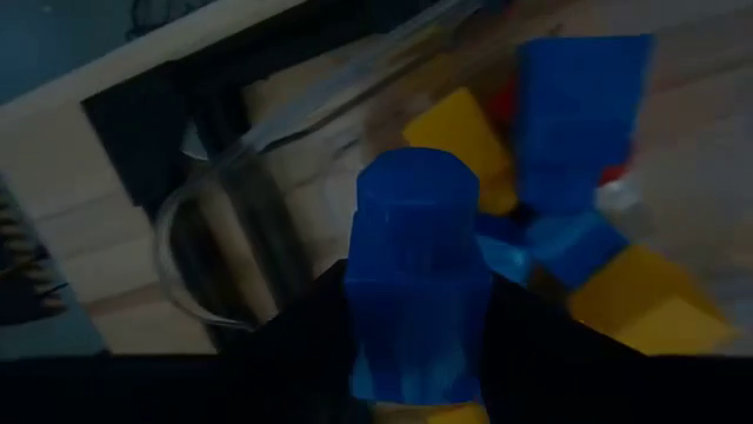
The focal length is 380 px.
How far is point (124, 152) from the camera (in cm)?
20.1
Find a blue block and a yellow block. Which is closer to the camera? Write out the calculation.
Blue block: at (581, 72), depth ≈ 11.4 cm
Yellow block: at (451, 128), depth ≈ 15.9 cm
Comparison: 11.4 < 15.9
Closer to the camera: blue block
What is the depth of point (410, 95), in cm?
18.9
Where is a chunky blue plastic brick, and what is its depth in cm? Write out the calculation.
Position in the image: (417, 276)
Opposite edges: (347, 270), (491, 282)
Apparent size = √((491 − 347)² + (282 − 270)²) = 144 px
Actual size ≈ 3.0 cm
Distance = focal length × actual size ÷ apparent size = 380 × 3.0 ÷ 144 = 7.9 cm
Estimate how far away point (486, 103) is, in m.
0.179
